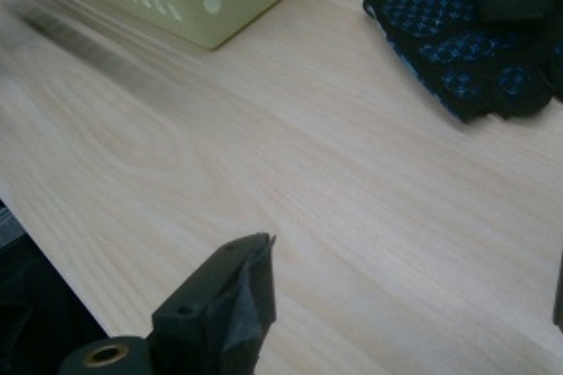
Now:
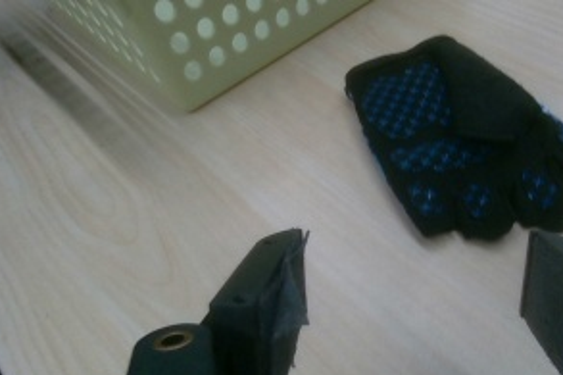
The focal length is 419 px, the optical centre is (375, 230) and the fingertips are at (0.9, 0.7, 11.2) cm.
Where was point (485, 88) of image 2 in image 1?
out of view
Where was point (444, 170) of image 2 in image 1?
[474, 58]
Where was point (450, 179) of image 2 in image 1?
[482, 65]
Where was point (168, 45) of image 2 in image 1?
out of view
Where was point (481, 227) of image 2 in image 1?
[518, 106]
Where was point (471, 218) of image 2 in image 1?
[508, 96]
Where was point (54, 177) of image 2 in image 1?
[92, 124]
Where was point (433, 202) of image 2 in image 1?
[468, 86]
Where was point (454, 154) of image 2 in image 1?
[482, 44]
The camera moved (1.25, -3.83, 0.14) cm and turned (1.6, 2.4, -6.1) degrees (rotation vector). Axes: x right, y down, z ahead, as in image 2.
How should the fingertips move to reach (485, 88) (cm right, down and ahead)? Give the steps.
Match in image 1: out of view, so can't triangulate
Estimated depth ≈ 19.5 cm
Right of the camera = (x − centre x) × depth / focal length = (485 − 375) × 19.5 / 419 = 5.1 cm
Down from the camera = (y − centre y) × depth / focal length = (88 − 230) × 19.5 / 419 = -6.6 cm
Offset = (right, down, depth) − fingertips = (5.1, -6.6, 19.5) − (0.9, 0.7, 11.2) = (4.2, -7.3, 8.3) cm
Would closing now pinch that exact spot? no
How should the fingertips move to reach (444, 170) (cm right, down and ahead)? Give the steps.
Match in image 1: (474, 58)
Lens distortion: small
With the camera's turn undone = (474, 58) rotated by (-1.6, -2.4, 6.1) degrees = (471, 83)
Shift in y = 83 − 170 = -87 px
Pixels from centre = 83 − 230 = -147 px
Depth = (focal length × move down − pixels from centre × move ahead) / shift = (419 × (-3.83) − (-147) × 0.14) / (-87) = (-1604.77 − (-20.58)) / (-87) = -1584.19 / (-87) = 18.2 cm
Right of the camera = (x − centre x) × depth / focal length = (444 − 375) × 18.2 / 419 = 3.0 cm
Down from the camera = (y − centre y) × depth / focal length = (170 − 230) × 18.2 / 419 = -2.6 cm
Offset = (right, down, depth) − fingertips = (3.0, -2.6, 18.2) − (0.9, 0.7, 11.2) = (2.1, -3.3, 7.0) cm
Would closing now pinch that exact spot? no
